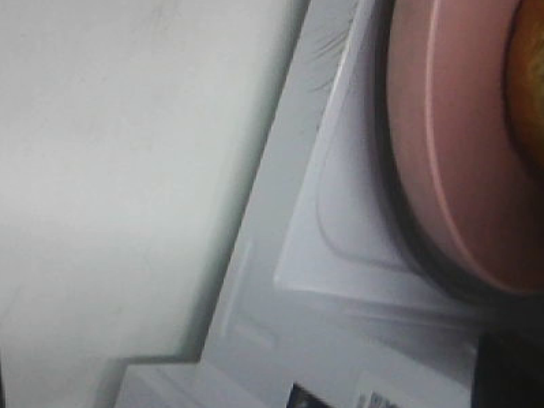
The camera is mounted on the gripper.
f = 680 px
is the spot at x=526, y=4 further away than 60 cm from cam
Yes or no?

No

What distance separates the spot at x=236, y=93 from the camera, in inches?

11.1 in

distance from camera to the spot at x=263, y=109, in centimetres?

29.2 cm

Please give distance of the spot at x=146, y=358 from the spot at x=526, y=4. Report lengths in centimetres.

22.4 cm

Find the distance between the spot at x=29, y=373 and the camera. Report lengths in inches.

10.1 in

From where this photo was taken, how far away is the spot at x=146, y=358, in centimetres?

28.7 cm

